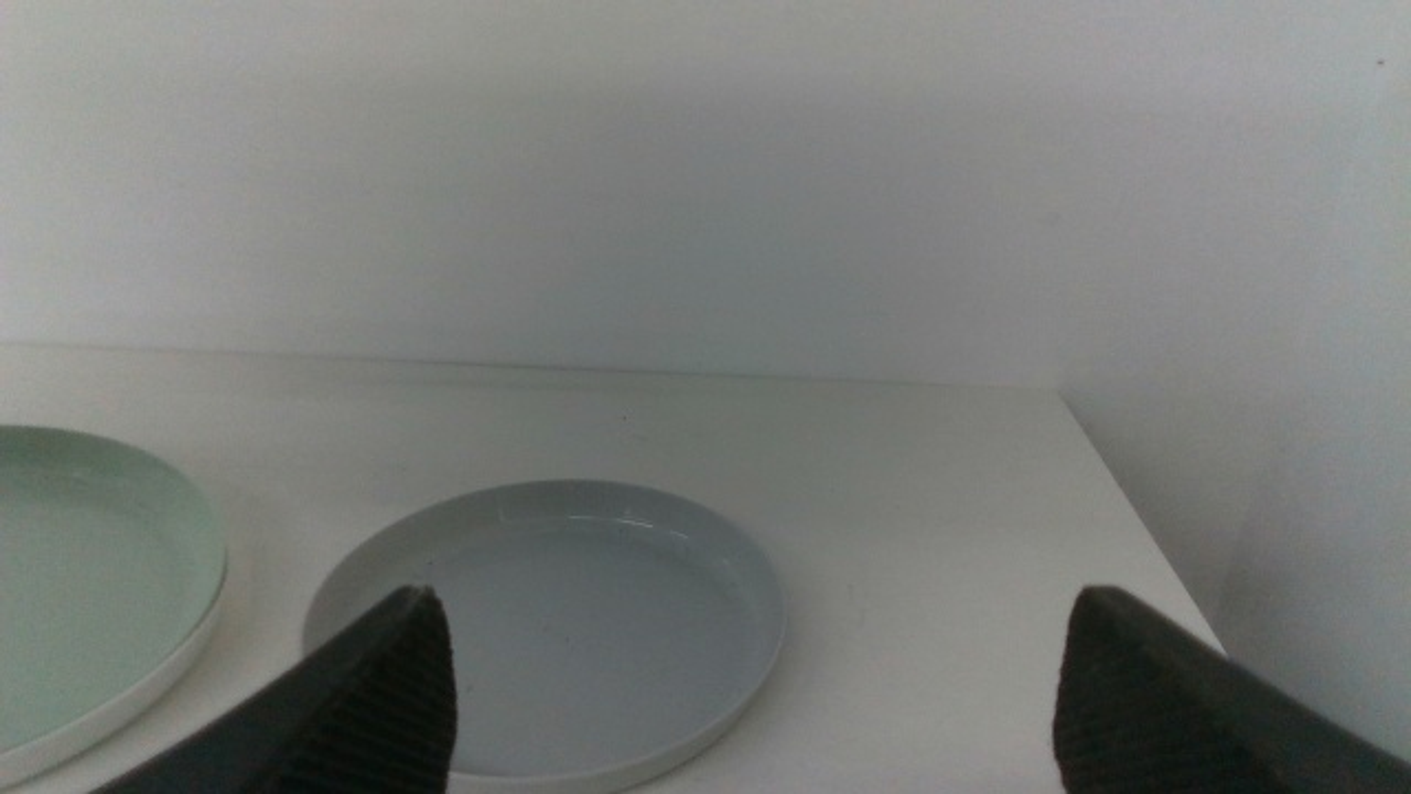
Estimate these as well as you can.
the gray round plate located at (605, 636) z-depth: 15.8 inches
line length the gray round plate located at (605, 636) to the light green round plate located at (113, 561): 8.8 inches
